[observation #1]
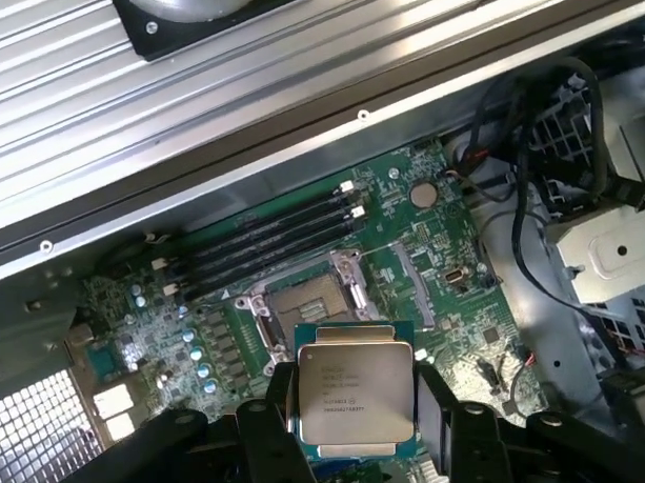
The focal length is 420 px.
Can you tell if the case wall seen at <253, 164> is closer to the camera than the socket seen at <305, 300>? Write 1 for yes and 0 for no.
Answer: 1
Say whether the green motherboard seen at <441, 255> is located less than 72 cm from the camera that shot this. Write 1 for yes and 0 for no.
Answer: 1
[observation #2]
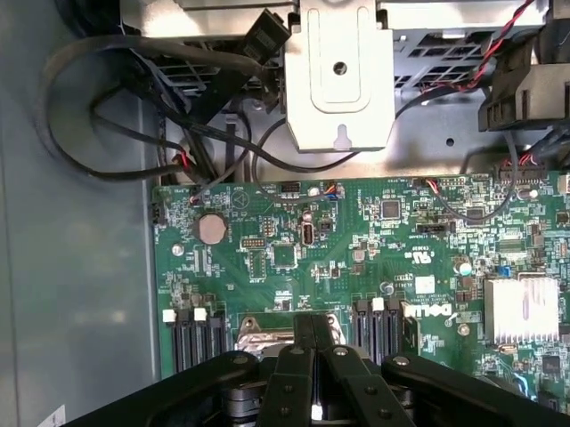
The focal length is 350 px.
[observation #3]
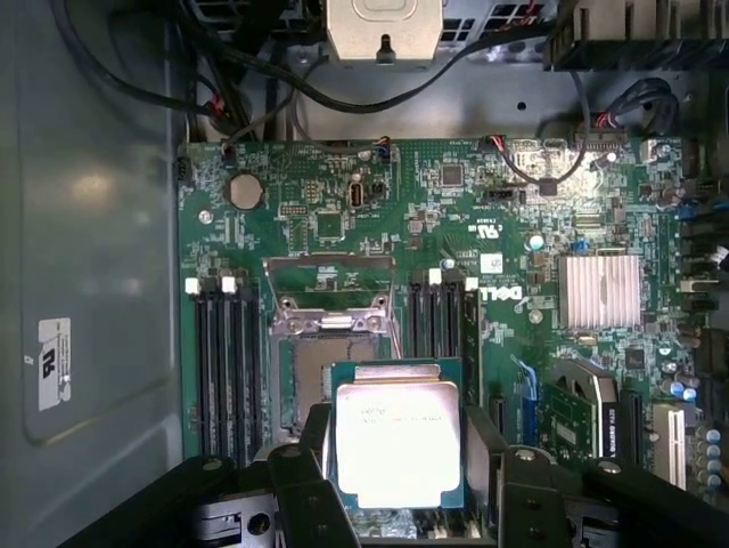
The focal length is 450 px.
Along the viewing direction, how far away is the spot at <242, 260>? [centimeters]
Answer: about 26.8 cm
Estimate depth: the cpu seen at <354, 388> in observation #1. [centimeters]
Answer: about 13.6 cm
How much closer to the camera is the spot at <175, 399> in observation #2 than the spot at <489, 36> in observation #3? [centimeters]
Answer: 17.1 cm
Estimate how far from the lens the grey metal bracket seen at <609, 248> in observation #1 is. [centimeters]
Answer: about 24.4 cm
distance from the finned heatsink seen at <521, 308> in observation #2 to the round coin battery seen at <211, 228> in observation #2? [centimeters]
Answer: about 21.6 cm
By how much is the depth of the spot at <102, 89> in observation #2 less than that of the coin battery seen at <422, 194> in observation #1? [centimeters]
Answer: 13.7 cm
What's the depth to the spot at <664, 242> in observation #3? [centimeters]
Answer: about 27.5 cm
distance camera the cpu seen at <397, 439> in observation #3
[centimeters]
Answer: about 13.3 cm
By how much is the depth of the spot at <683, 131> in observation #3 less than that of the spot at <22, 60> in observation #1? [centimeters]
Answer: 6.8 cm
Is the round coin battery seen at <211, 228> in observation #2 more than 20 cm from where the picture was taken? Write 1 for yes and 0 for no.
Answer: 1
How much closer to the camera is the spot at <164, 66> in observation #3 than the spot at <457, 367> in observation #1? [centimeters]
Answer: 6.7 cm
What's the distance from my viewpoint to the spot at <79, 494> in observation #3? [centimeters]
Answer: about 17.0 cm
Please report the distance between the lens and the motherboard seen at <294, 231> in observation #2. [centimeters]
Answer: about 24.3 cm
